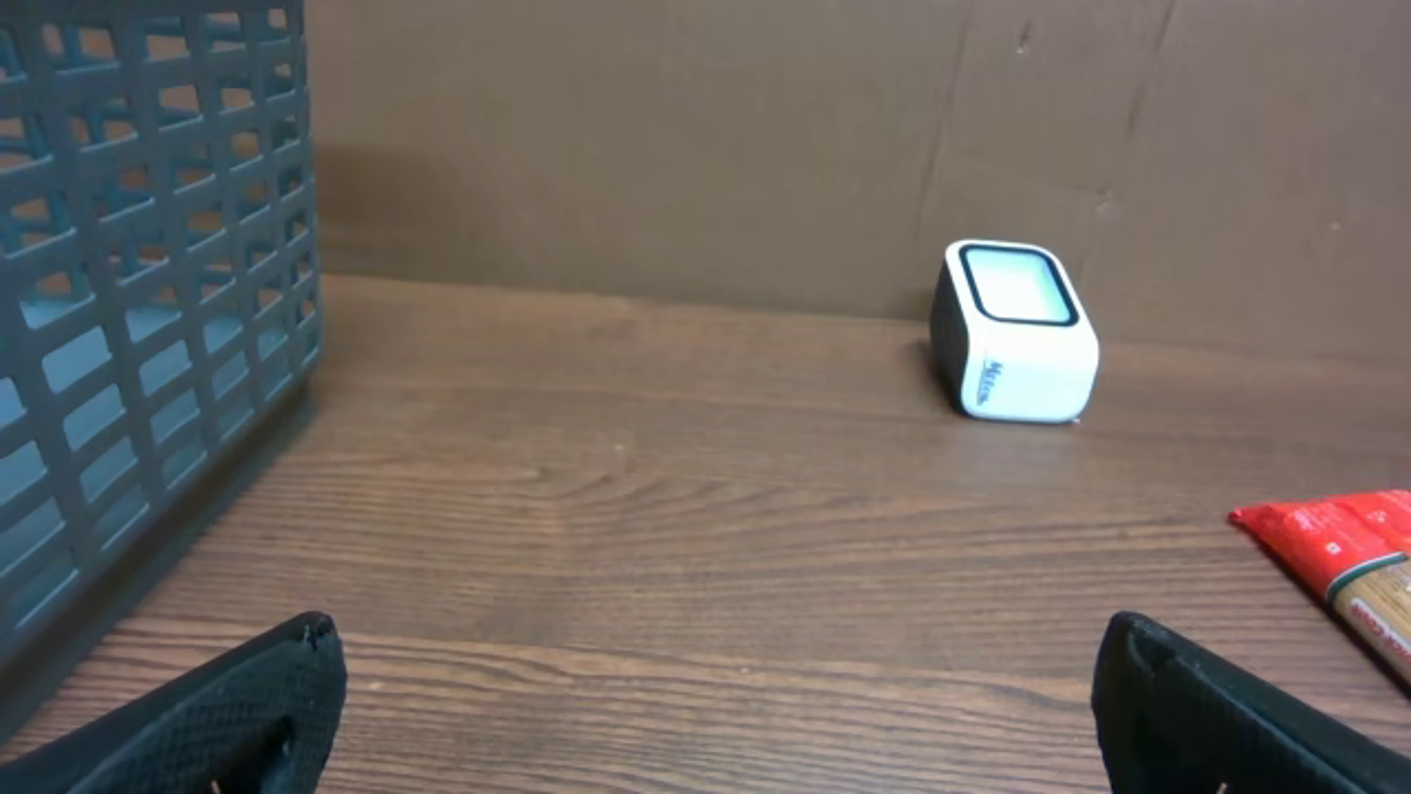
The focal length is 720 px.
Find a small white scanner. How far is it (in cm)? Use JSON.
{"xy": [1015, 331], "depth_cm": 46.7}
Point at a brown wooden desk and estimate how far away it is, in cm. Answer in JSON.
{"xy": [662, 519], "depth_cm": 37.0}
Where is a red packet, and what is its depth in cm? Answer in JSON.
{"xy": [1345, 554], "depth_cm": 34.6}
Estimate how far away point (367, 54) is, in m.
0.54
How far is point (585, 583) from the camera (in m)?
0.33
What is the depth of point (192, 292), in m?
0.28
